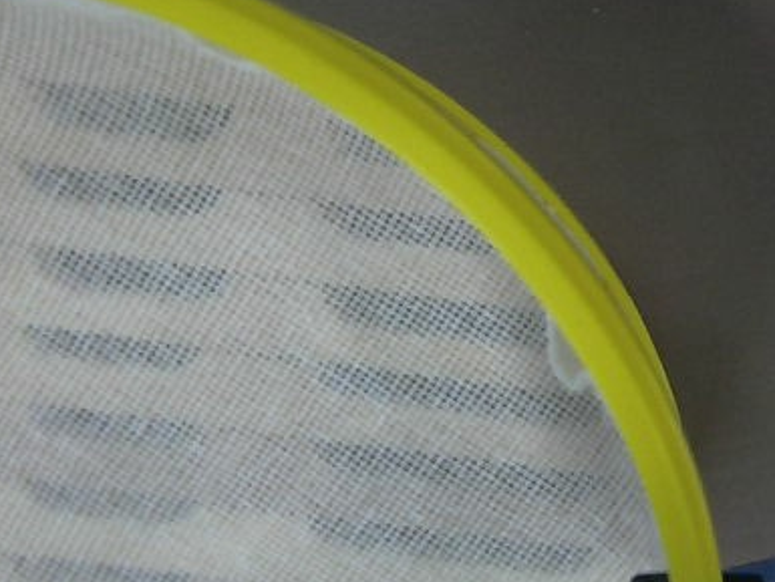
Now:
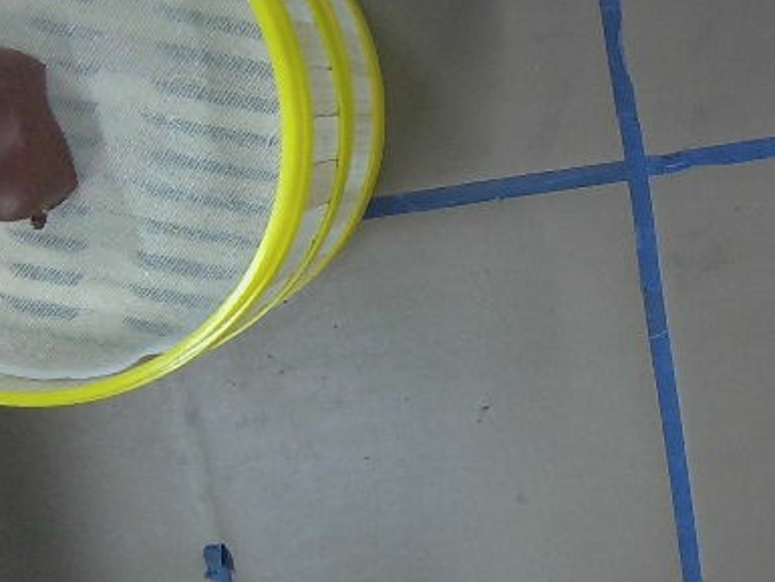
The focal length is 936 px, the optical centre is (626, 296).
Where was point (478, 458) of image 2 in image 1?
out of view
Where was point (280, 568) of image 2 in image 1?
out of view
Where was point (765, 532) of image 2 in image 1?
out of view
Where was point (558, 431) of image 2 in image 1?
out of view
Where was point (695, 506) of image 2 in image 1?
out of view
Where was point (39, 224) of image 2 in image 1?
out of view
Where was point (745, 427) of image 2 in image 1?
out of view
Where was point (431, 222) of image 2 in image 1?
out of view
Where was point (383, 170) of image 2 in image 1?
hidden
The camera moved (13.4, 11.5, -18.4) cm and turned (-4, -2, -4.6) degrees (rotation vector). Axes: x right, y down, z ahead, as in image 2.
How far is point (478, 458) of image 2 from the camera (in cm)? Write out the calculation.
Match in image 1: out of view, so can't triangulate
Depth ≈ 48.7 cm
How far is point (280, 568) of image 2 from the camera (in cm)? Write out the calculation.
Match in image 1: out of view, so can't triangulate
Depth ≈ 49.6 cm
